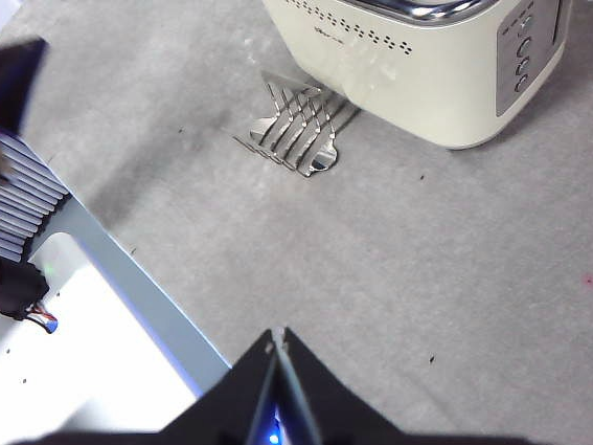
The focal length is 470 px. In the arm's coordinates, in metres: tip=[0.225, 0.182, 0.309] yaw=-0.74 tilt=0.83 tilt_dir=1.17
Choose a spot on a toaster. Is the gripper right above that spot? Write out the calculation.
Toaster: pixel (437, 63)
Where the gripper would land: (402, 422)
Offset right in the picture ≈ 0.057 m
Offset up in the picture ≈ 0.216 m
Picture right, in the arm's axes = (cos(yaw), sin(yaw)) = (cos(-0.74), sin(-0.74)) = (0.738, -0.674)
Picture up, in the arm's axes = (-sin(yaw), cos(yaw)) = (0.674, 0.738)
Move = offset right · picture right + offset up · picture up = 0.057 · (0.738, -0.674) + 0.216 · (0.674, 0.738) = (0.188, 0.121) m
Goal = tip + move = (0.225, 0.182) + (0.188, 0.121) = (0.413, 0.303) m
Distance to move = √(0.188² + 0.121²) = 0.224 m
Lined up (within 0.02 m)? 0.224 ≥ 0.02, so no
